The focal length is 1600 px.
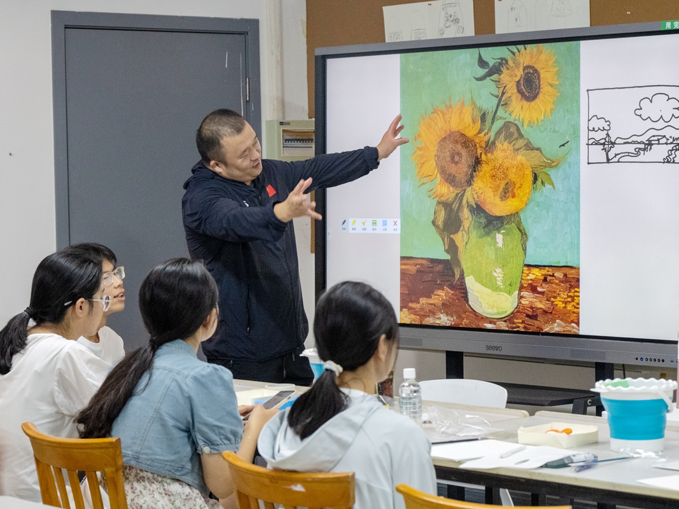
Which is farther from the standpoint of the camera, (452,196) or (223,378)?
(452,196)

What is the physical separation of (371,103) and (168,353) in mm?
3629

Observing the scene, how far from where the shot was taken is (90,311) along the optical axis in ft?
14.9

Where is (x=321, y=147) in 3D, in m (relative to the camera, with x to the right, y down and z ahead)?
(-0.08, -0.48, 7.28)

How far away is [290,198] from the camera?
519cm

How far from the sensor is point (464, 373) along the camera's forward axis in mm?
7733

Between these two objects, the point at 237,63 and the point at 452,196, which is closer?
the point at 452,196

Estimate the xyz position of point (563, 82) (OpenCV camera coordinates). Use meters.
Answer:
(0.88, -0.68, 6.33)

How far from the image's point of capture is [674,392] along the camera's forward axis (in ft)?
17.6

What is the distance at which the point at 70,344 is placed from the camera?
4.18 meters

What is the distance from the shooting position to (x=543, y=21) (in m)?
7.28

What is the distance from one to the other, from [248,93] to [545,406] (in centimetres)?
275

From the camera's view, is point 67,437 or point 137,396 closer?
point 137,396

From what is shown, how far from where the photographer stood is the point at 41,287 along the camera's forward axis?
4.42 meters

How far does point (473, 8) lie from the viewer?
7618mm

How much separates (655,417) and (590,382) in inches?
138

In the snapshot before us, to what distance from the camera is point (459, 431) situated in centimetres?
419

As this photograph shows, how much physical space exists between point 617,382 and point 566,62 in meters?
2.68

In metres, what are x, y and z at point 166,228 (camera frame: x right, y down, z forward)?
(-0.93, -0.14, 8.66)

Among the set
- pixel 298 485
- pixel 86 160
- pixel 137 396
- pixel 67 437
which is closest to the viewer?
pixel 298 485

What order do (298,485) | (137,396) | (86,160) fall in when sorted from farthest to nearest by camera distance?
(86,160) → (137,396) → (298,485)

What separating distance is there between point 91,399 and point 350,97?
12.4 feet

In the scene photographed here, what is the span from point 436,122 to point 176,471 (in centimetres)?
358
